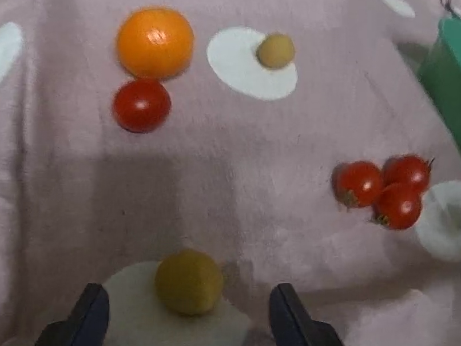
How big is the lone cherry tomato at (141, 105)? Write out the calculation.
Real size ≈ 3.1 cm
Edge pixels: (115, 120), (167, 91)
Apparent size = √((167 - 115)² + (120 - 91)²) = 60 px
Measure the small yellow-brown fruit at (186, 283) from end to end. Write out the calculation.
Real size ≈ 2.8 cm
Edge pixels: (154, 283), (223, 283)
Apparent size = 223 - 154 = 69 px
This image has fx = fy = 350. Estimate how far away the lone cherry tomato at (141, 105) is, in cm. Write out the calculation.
Distance = focal length · real size / apparent size = 350 · 3.1 / 60 = 18.1 cm
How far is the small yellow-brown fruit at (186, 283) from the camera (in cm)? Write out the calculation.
Distance = focal length · real size / apparent size = 350 · 2.8 / 69 = 14.2 cm
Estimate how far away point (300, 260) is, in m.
0.174
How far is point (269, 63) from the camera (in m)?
0.233
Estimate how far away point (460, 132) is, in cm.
20.0
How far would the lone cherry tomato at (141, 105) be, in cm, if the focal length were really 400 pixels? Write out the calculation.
Distance = focal length · real size / apparent size = 400 · 3.1 / 60 = 20.7 cm
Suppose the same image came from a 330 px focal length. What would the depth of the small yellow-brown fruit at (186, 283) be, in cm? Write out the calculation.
Distance = focal length · real size / apparent size = 330 · 2.8 / 69 = 13.4 cm
